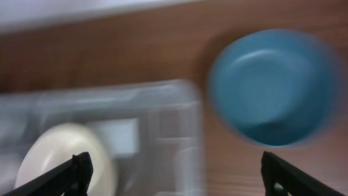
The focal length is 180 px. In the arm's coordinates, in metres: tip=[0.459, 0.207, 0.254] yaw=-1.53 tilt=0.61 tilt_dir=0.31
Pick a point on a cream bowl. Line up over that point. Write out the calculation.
Cream bowl: pixel (54, 158)
Going straight down, the gripper lands at: (196, 135)
Offset right in the image ≈ -0.308 m
Offset up in the image ≈ -0.054 m
Image right, in the arm's axes = (cos(yaw), sin(yaw)) = (cos(-1.53), sin(-1.53)) = (0.041, -0.999)
Image up, in the arm's axes = (-sin(yaw), cos(yaw)) = (0.999, 0.041)
Move = offset right · image right + offset up · image up = -0.308 · (0.041, -0.999) + (-0.054) · (0.999, 0.041) = (-0.067, 0.305) m
Goal = tip + move = (0.459, 0.207) + (-0.067, 0.305) = (0.392, 0.512) m
Distance to move = √((-0.067)² + 0.305²) = 0.312 m
Lined up already (within 0.02 m)? 0.312 ≥ 0.02, so no
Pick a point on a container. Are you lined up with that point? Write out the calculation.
Container: pixel (179, 109)
Going straight down, the gripper lands at: (196, 135)
Offset right in the image ≈ -0.034 m
Offset up in the image ≈ 0.052 m
Image right, in the arm's axes = (cos(yaw), sin(yaw)) = (cos(-1.53), sin(-1.53)) = (0.041, -0.999)
Image up, in the arm's axes = (-sin(yaw), cos(yaw)) = (0.999, 0.041)
Move = offset right · image right + offset up · image up = -0.034 · (0.041, -0.999) + 0.052 · (0.999, 0.041) = (0.051, 0.036) m
Goal = tip + move = (0.459, 0.207) + (0.051, 0.036) = (0.510, 0.243) m
Distance to move = √(0.051² + 0.036²) = 0.062 m
Lined up (within 0.02 m)? 0.062 ≥ 0.02, so no
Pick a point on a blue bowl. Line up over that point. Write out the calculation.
Blue bowl: pixel (272, 86)
Going straight down, the gripper lands at: (196, 135)
Offset right in the image ≈ 0.146 m
Offset up in the image ≈ 0.094 m
Image right, in the arm's axes = (cos(yaw), sin(yaw)) = (cos(-1.53), sin(-1.53)) = (0.041, -0.999)
Image up, in the arm's axes = (-sin(yaw), cos(yaw)) = (0.999, 0.041)
Move = offset right · image right + offset up · image up = 0.146 · (0.041, -0.999) + 0.094 · (0.999, 0.041) = (0.100, -0.142) m
Goal = tip + move = (0.459, 0.207) + (0.100, -0.142) = (0.559, 0.065) m
Distance to move = √(0.100² + (-0.142)²) = 0.174 m
Lined up already (within 0.02 m)? 0.174 ≥ 0.02, so no
